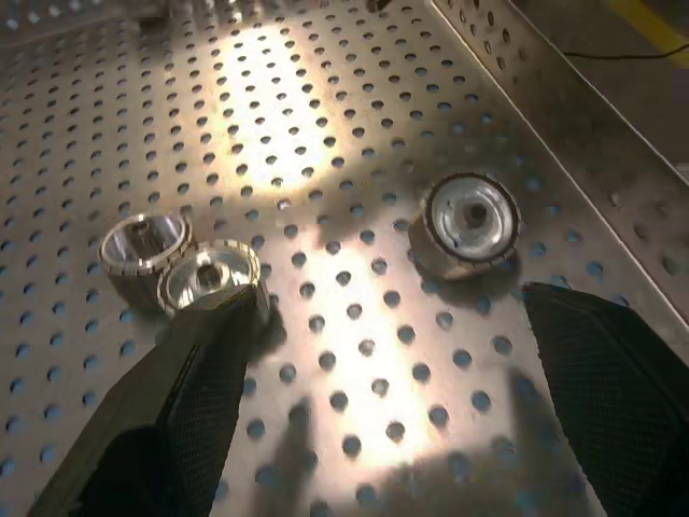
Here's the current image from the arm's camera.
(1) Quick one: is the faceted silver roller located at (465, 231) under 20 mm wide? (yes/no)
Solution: no
